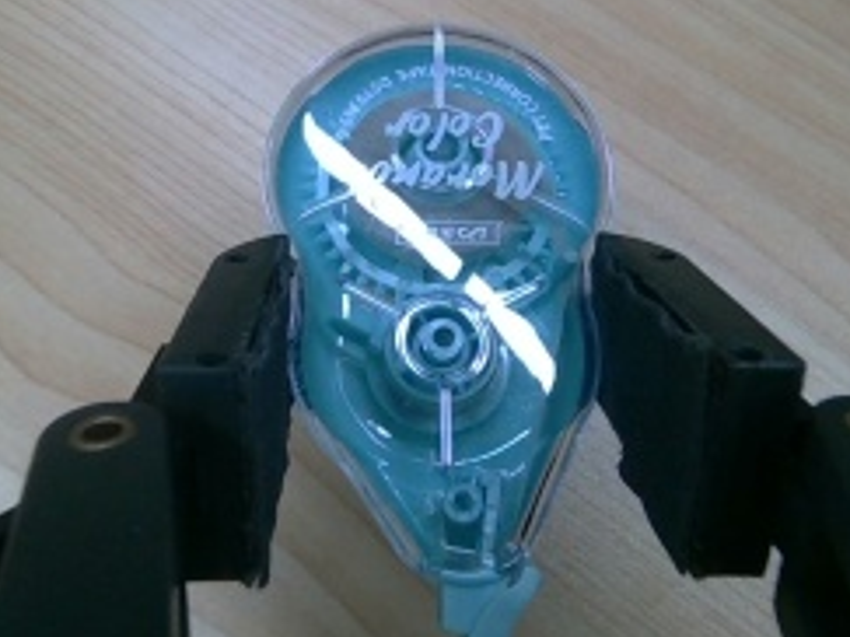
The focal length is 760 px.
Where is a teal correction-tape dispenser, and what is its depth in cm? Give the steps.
Pixel: (435, 148)
Edge pixels: (416, 565), (446, 27)
Size in pixels = √((446 - 416)² + (565 - 27)²) = 539 px
Physical size ≈ 6.9 cm
Distance from the camera = focal length · physical size / size in pixels = 760 · 6.9 / 539 = 9.7 cm
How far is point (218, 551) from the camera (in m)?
0.072
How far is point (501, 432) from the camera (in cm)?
8.8
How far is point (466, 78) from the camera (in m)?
0.101
